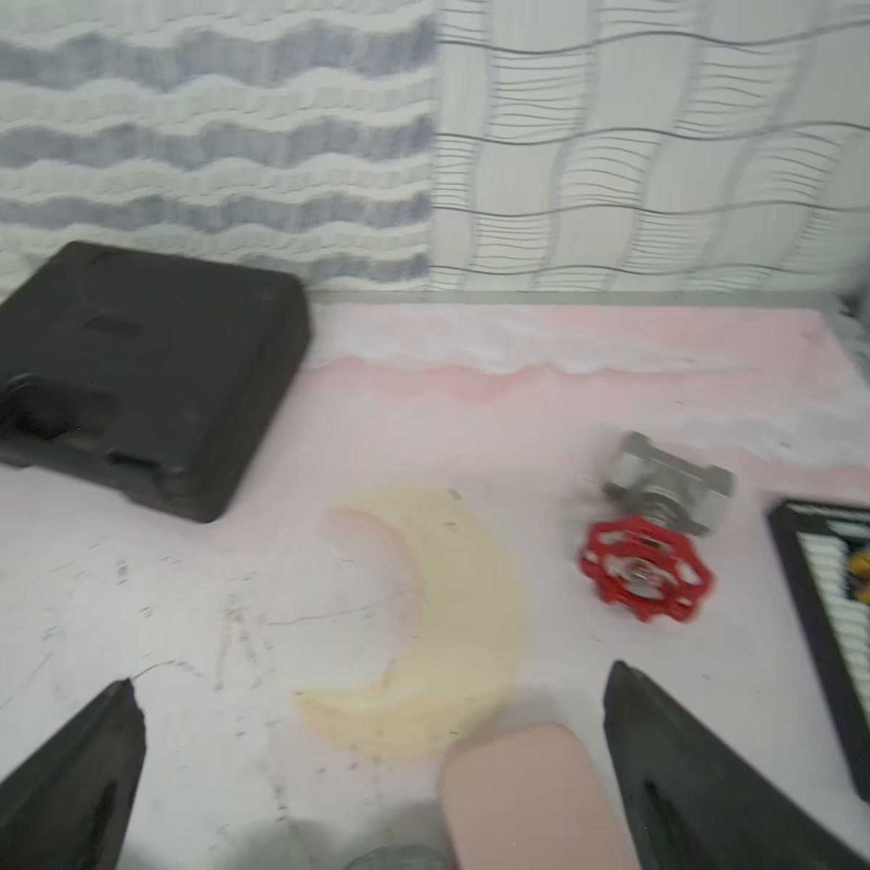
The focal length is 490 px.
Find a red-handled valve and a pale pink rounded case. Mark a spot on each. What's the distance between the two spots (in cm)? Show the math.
Red-handled valve: at (644, 565), depth ~ 25.8 cm
Pale pink rounded case: at (518, 798), depth ~ 21.4 cm
Offset in the image plane ~ 11.6 cm
Depth offset = 25.8 - 21.4 = 4.4 cm
Total distance = sqrt(offset in the image plane**2 + depth offset**2) = sqrt(11.6**2 + 4.4**2) = 12.4 cm
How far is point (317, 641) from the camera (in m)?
0.29
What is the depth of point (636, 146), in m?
0.37
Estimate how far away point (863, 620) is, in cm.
25.9
